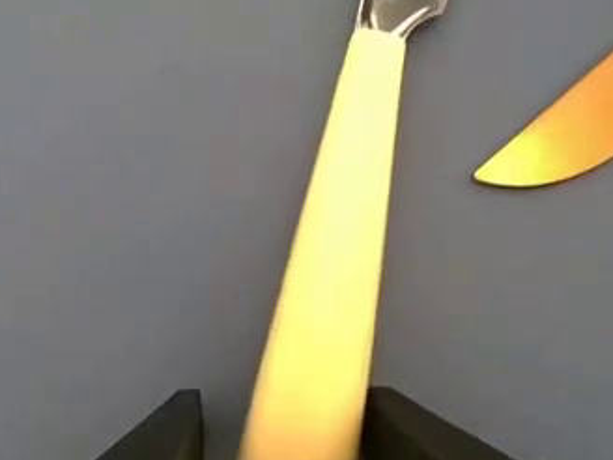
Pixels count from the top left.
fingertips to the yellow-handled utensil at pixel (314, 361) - 0.018 m
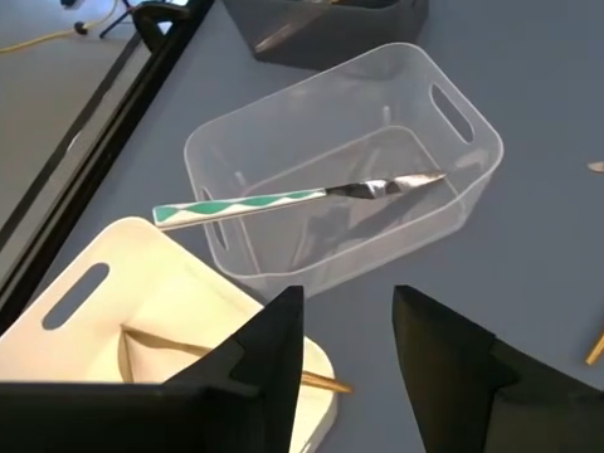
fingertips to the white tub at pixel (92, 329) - 0.269 m
